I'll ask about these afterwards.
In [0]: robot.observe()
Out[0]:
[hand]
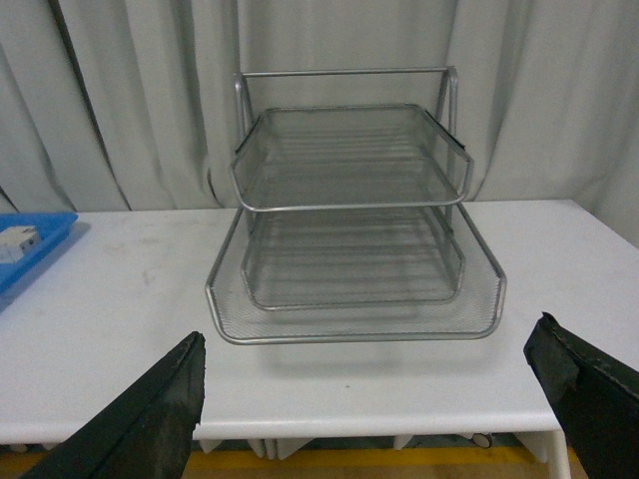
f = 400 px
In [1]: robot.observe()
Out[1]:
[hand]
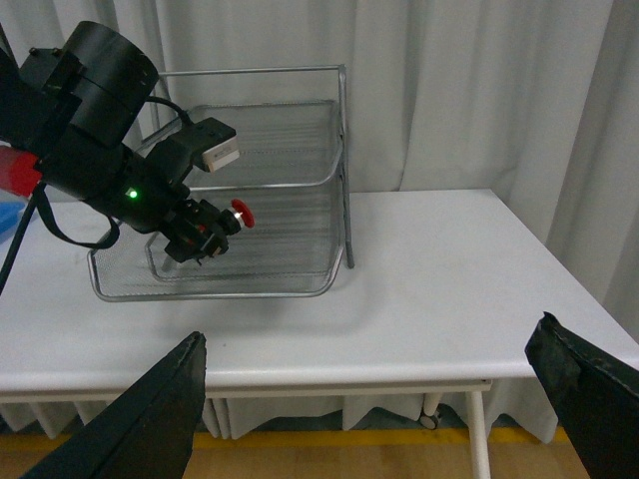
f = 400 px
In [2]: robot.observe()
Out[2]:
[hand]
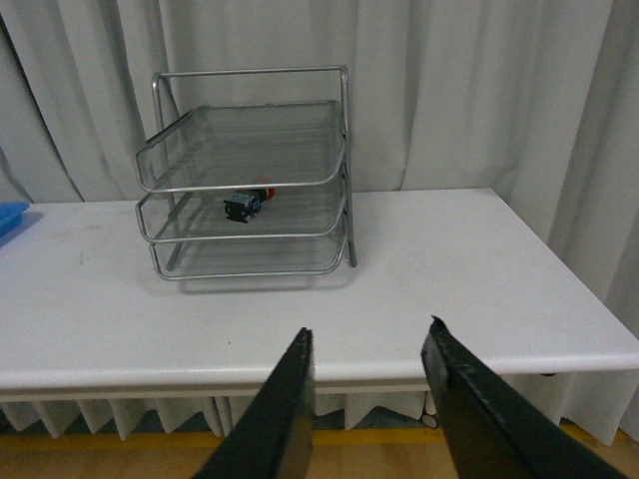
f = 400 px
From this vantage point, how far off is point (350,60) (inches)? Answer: It's about 27.0 inches away.
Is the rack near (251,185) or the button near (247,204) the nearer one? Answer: The rack is closer.
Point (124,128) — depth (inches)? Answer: About 28.7 inches.
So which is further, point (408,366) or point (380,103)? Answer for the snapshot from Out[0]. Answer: That would be point (380,103).
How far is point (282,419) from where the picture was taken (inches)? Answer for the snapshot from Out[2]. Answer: Somewhere near 2.7 inches.
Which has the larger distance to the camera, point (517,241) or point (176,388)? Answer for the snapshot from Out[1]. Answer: It would be point (517,241).
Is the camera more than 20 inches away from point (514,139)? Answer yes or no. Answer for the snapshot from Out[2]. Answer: Yes.
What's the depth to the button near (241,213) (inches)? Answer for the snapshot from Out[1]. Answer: Looks like 16.3 inches.
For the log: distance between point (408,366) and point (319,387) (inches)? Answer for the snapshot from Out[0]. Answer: About 4.0 inches, straight-line.
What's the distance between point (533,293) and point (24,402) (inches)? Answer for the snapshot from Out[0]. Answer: Just about 24.2 inches.
